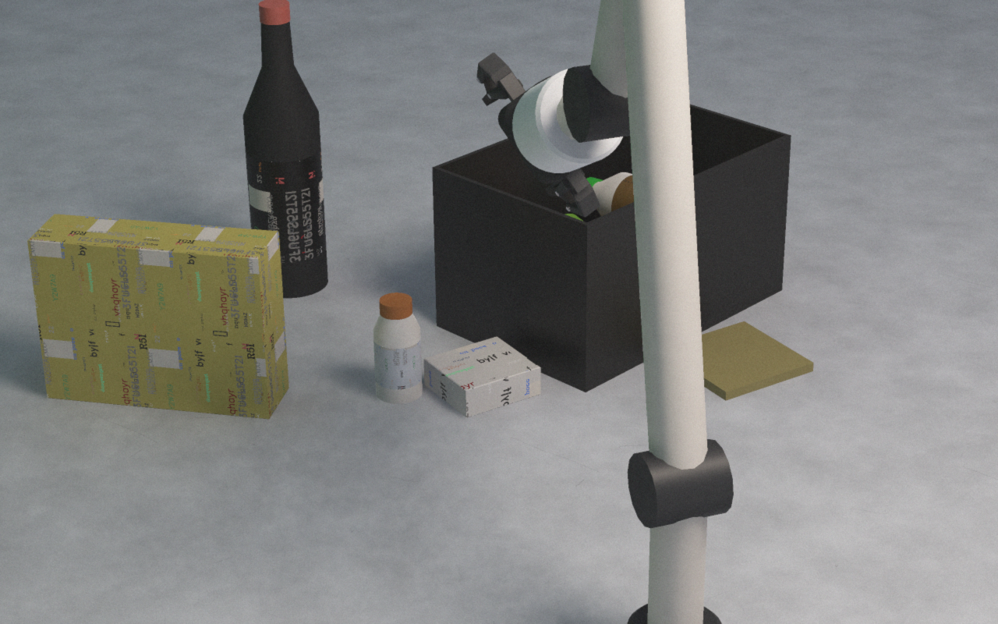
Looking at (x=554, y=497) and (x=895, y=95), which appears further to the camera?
(x=895, y=95)

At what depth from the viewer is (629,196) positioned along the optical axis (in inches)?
77.77

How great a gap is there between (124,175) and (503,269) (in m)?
0.65

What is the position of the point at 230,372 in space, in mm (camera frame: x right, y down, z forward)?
(-243, 55, 1798)

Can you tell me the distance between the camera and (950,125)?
2452mm

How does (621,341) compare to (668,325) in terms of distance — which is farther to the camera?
(621,341)

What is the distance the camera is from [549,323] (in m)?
1.86

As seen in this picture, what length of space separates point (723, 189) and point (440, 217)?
0.900ft

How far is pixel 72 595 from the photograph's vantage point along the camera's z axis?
61.58 inches

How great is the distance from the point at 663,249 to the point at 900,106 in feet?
4.12

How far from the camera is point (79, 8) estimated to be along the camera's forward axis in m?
2.91

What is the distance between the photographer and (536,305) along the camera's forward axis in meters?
1.86

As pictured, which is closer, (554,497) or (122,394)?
(554,497)

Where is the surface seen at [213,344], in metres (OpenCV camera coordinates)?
(-0.257, 0.029, 1.789)

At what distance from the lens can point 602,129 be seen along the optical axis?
4.548ft

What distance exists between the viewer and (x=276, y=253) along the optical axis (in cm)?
179.1

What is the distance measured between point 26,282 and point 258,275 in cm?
43.4

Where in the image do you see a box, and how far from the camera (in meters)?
(161, 314), 1.786 meters
